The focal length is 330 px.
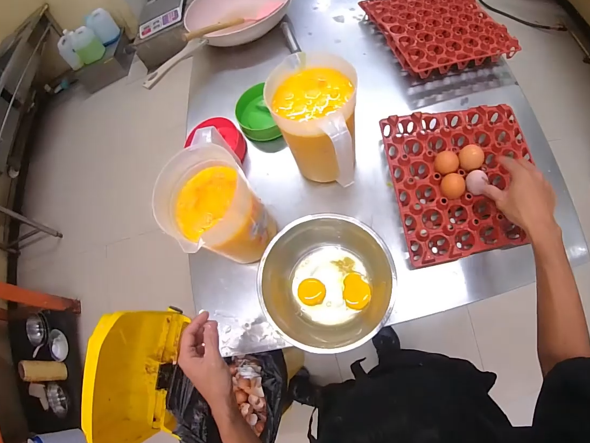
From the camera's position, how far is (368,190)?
0.60 meters

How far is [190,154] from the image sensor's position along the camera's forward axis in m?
0.46

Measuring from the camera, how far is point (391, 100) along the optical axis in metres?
0.67

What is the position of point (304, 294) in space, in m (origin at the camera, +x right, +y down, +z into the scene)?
(0.014, 0.126, 0.568)

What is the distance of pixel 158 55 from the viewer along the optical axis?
1920mm

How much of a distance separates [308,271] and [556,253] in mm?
399

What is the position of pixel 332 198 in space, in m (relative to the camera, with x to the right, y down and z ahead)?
(0.070, -0.043, 0.620)

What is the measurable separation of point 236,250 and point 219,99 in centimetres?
44.3

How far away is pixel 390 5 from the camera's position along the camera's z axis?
2.231 feet

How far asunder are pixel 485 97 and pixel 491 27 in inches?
7.84

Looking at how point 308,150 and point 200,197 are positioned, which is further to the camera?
point 308,150

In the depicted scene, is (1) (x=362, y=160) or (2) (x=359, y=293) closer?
(2) (x=359, y=293)

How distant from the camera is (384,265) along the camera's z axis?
0.53 meters

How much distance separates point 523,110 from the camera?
590 mm

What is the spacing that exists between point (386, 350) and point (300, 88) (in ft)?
3.56

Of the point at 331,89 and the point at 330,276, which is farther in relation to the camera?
the point at 330,276

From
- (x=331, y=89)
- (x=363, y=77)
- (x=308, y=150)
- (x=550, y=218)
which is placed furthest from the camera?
(x=363, y=77)

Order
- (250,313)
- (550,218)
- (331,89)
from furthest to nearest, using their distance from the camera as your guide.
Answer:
(250,313), (331,89), (550,218)

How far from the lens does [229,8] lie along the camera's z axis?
0.80 m

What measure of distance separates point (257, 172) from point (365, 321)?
36.0 cm

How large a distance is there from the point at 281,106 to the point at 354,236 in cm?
23.6

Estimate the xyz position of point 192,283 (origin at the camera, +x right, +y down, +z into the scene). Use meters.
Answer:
(-0.204, 0.117, 0.621)

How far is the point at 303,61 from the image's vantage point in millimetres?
478
